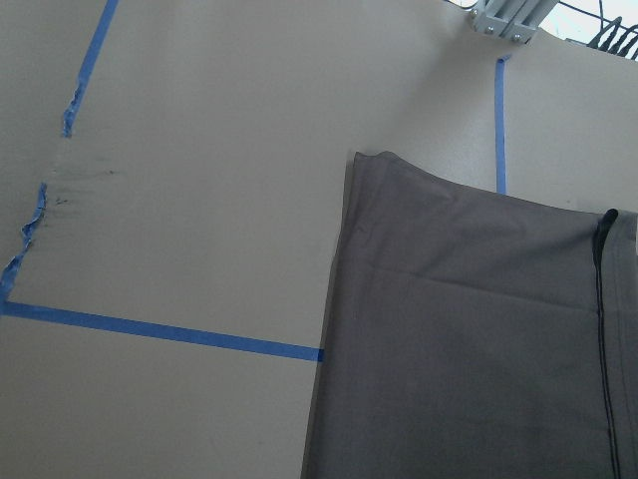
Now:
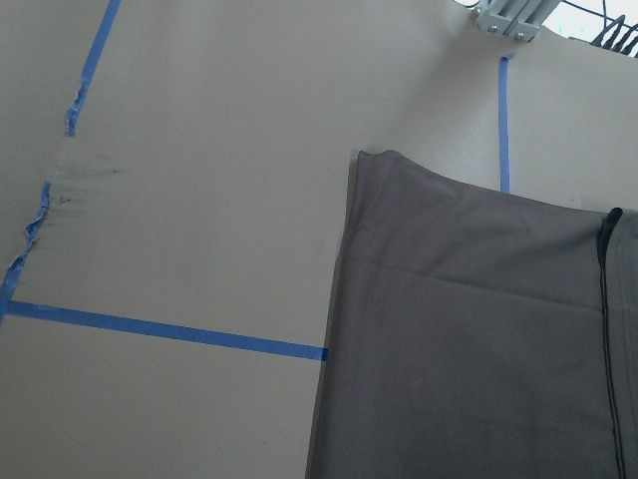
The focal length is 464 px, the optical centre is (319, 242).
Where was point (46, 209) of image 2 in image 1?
[42, 210]
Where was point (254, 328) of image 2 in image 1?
[250, 329]
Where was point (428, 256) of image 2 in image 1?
[424, 258]
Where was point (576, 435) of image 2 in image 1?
[571, 436]
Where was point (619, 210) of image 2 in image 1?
[615, 211]
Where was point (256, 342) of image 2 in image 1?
[252, 343]
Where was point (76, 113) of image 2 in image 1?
[73, 114]
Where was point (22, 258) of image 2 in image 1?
[18, 259]
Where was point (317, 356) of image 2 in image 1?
[313, 357]
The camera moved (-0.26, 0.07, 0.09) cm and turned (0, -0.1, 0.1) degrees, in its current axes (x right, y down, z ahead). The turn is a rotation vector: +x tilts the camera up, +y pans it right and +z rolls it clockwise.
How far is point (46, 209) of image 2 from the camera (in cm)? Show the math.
Match in image 1: (42, 210)
Lens distortion: small
Without the rotation = (42, 210) rotated by (0, 0.1, -0.1) degrees = (43, 211)
Disparity in x = 43 − 46 = -3 px, too small to triangulate
Depth ≈ 36.0 cm
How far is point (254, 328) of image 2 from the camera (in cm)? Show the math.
Match in image 1: (250, 329)
Lens distortion: small
Without the rotation = (250, 329) rotated by (0, 0.1, -0.1) degrees = (251, 329)
Disparity in x = 251 − 254 = -3 px, too small to triangulate
Depth ≈ 36.0 cm
